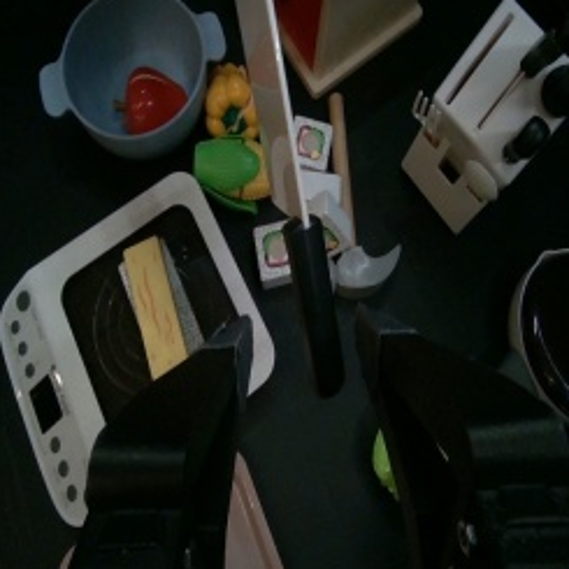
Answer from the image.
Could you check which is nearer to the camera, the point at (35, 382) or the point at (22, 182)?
The point at (35, 382)
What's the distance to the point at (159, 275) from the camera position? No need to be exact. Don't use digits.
Twenty-nine centimetres
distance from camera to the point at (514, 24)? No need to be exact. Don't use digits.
Twenty-seven centimetres
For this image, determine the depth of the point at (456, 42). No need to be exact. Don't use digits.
Forty-five centimetres
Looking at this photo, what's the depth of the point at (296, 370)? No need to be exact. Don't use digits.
Thirty-three centimetres
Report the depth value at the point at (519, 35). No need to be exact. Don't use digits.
Twenty-seven centimetres
